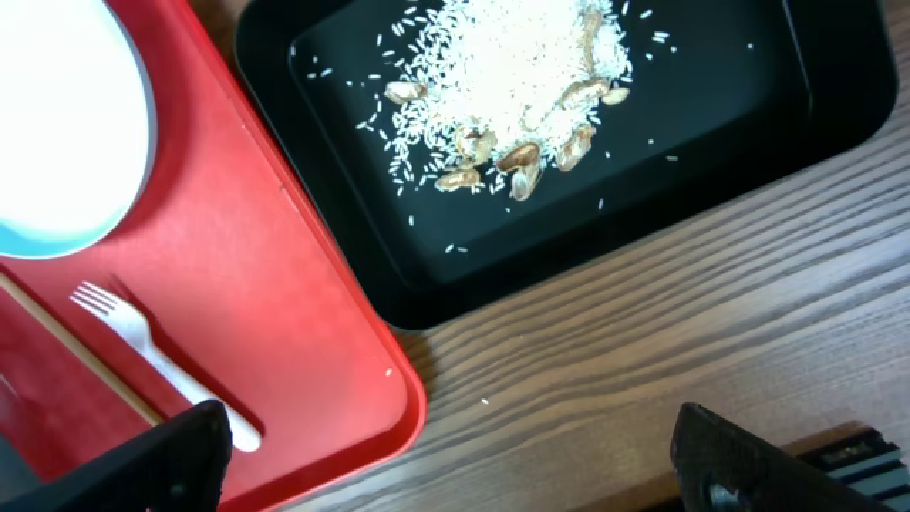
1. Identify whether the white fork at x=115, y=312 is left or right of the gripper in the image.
left
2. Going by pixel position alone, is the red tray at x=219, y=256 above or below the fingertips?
above
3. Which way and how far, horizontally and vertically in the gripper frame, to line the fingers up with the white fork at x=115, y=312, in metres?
0.228 meters left, 0.093 meters down
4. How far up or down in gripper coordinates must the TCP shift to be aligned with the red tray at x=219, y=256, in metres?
0.054 meters down
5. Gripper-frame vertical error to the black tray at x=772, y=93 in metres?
0.048 meters up
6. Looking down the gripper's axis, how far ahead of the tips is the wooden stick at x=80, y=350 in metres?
about 0.192 meters
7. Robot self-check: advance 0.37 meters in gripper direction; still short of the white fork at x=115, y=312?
nope
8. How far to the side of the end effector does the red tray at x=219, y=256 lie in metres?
0.151 meters left
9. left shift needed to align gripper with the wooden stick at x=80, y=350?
yep
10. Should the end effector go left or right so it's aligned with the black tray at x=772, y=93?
right
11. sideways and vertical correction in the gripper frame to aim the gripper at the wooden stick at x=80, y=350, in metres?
0.263 meters left, 0.125 meters down
